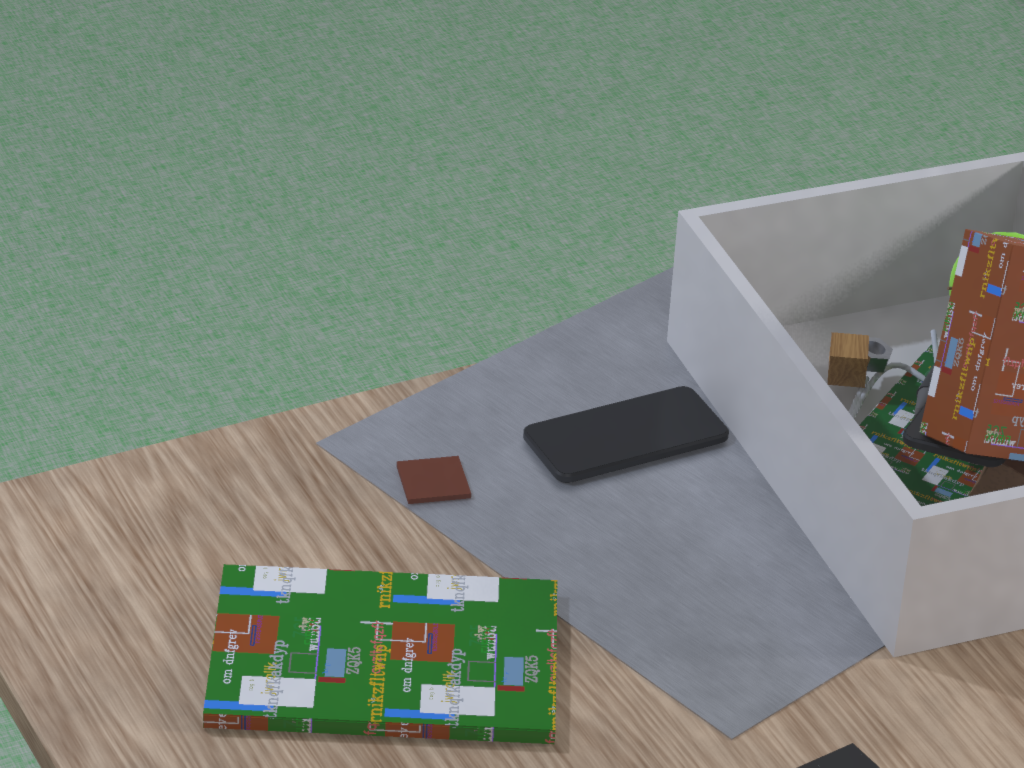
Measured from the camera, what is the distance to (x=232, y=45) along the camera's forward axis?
4.705m

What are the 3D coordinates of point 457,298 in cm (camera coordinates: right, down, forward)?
(-6.7, -10.4, 423.1)

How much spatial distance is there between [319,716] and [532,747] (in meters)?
0.143

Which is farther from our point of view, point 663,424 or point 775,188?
point 775,188

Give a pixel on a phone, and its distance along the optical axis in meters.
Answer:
(625, 434), 2.574 meters

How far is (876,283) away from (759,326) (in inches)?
9.35

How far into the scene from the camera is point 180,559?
8.019ft

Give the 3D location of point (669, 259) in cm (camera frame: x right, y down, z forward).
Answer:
(19.7, -15.5, 432.3)

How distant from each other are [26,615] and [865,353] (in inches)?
26.07

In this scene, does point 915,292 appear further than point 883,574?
Yes

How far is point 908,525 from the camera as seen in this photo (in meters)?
2.329

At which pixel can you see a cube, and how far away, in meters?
(848,360), 2.598 meters

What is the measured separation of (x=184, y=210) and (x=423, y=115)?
0.390m

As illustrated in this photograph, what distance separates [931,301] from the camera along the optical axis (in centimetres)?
274.7

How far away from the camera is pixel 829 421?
2423 millimetres

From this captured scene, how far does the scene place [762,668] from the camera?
237.4cm

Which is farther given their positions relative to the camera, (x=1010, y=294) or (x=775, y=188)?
(x=775, y=188)

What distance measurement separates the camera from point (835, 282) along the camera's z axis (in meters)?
2.704

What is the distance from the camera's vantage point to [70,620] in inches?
93.85
